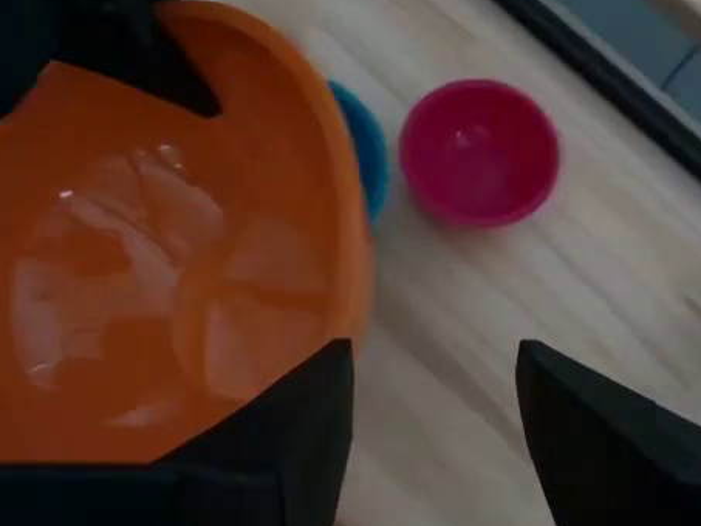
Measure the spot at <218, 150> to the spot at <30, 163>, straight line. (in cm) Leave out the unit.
8.7
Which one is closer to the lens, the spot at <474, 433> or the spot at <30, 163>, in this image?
spot at <30, 163>
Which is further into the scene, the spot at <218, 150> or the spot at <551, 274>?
spot at <551, 274>
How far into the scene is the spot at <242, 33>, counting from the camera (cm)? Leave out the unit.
19.8
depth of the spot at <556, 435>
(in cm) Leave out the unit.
8.3
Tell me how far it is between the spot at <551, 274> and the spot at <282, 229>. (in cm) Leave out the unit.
23.9
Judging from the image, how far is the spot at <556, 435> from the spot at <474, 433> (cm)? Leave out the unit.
29.4
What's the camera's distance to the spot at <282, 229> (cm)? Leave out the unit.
23.4
